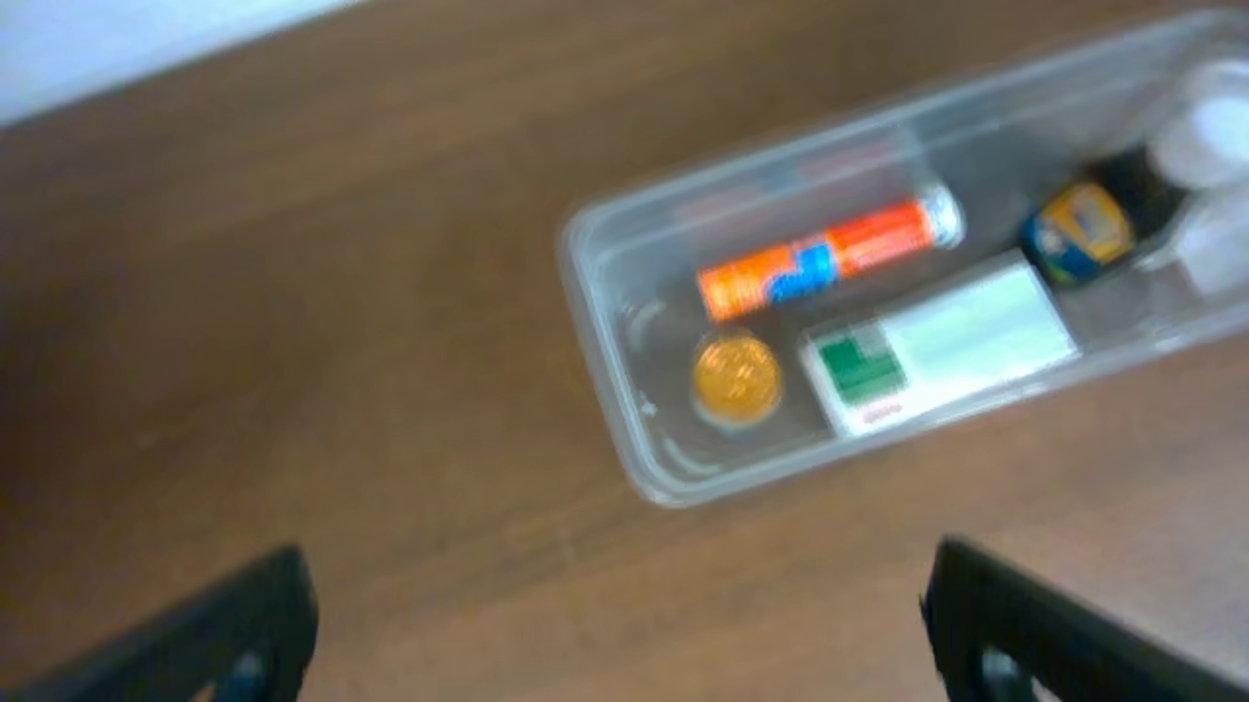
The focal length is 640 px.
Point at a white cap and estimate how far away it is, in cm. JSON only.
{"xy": [1199, 147], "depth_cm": 25.1}
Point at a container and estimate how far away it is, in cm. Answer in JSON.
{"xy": [1000, 135], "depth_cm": 32.3}
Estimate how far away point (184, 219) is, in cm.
41.9
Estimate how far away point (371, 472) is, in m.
0.36
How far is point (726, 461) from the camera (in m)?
0.34
